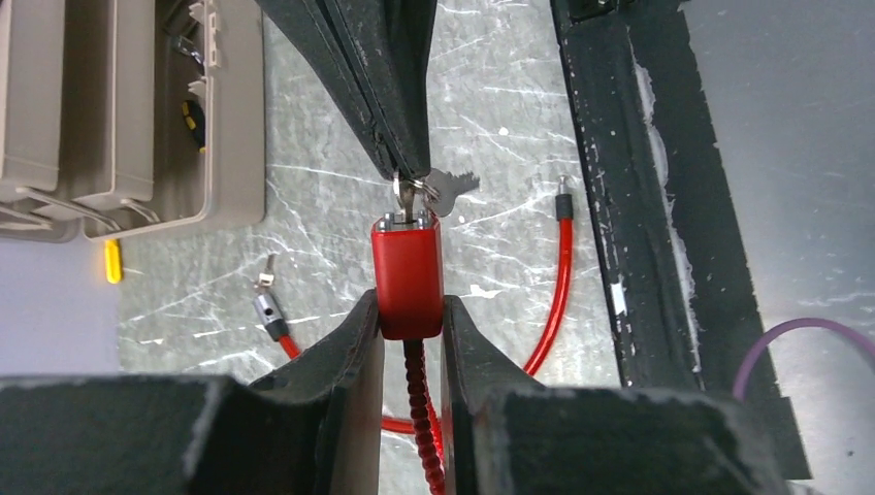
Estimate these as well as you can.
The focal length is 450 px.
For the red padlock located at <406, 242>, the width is 1.8 cm.
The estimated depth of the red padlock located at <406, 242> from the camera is 11.7 cm.
